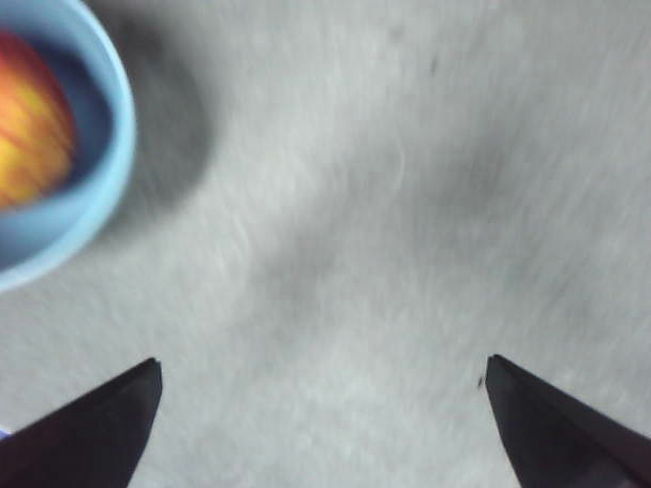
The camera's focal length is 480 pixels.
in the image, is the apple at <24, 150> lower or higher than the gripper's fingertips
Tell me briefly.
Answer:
In the image, the apple at <24, 150> appears higher than the gripper's fingertips.
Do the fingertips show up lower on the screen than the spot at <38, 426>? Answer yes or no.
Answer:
No.
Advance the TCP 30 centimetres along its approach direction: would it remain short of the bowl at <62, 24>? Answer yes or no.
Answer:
no
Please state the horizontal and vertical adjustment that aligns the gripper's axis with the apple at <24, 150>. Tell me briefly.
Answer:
You'd move 10.2 centimetres left and 4.6 centimetres up.
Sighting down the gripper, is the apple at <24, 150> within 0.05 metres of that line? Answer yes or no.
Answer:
no
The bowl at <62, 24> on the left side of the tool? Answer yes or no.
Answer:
yes
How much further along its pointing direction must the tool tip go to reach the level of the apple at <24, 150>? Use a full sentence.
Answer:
The fingertips would draw even with the apple at <24, 150> after a forward move of 6.2 centimetres.
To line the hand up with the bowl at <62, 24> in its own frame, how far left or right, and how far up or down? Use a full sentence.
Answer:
It's 10.3 centimetres left and 8.8 centimetres up in the gripper's frame.
